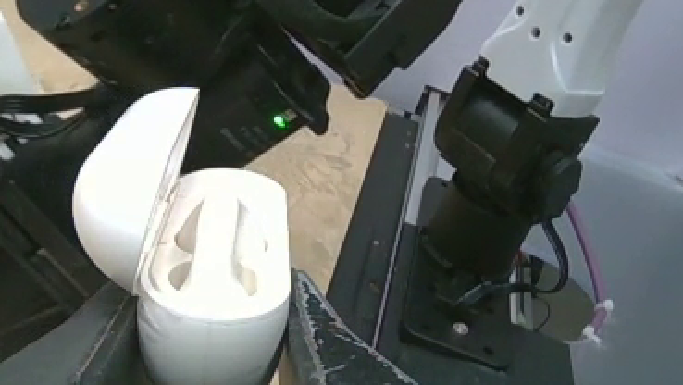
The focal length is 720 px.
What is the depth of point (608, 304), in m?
0.509
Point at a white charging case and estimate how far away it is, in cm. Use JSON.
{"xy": [197, 243], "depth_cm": 11.8}
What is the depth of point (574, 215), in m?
0.590
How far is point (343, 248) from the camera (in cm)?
51.6
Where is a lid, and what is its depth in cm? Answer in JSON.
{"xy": [126, 178], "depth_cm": 11.3}
